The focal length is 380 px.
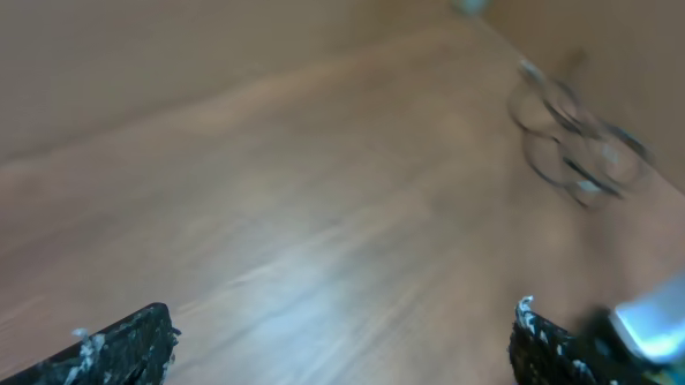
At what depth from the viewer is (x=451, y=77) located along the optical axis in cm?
91.1

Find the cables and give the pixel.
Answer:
(577, 143)

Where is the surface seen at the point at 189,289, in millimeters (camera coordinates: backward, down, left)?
(-566, 147, 230)

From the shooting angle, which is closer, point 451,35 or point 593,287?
point 593,287

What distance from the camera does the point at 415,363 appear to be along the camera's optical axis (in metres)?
0.559

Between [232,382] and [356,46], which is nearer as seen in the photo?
[232,382]

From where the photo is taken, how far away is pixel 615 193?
2.611 ft

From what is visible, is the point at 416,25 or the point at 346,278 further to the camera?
the point at 416,25

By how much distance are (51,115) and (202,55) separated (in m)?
0.265

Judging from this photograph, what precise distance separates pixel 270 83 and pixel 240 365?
0.557 metres

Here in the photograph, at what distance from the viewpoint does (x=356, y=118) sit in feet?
2.608

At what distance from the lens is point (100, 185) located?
24.87 inches

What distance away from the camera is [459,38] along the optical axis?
99.8 centimetres

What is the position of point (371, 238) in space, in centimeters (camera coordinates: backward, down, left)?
(-65.6, 8.0, -5.2)

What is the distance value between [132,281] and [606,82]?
3.468ft

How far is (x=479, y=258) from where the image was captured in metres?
0.665

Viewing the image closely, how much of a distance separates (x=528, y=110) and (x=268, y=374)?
80.5cm

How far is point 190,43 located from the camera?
2.166 ft
